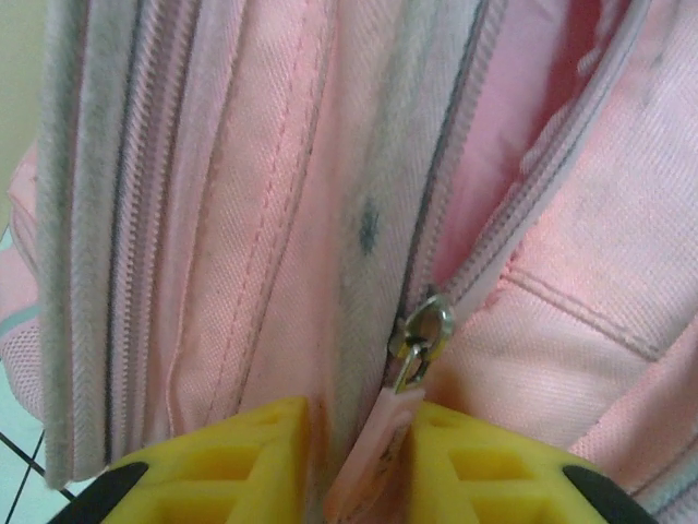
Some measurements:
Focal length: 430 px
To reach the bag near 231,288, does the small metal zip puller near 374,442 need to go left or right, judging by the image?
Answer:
left
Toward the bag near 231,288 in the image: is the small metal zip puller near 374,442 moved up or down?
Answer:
up
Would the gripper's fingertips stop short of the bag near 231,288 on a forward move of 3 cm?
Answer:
nope
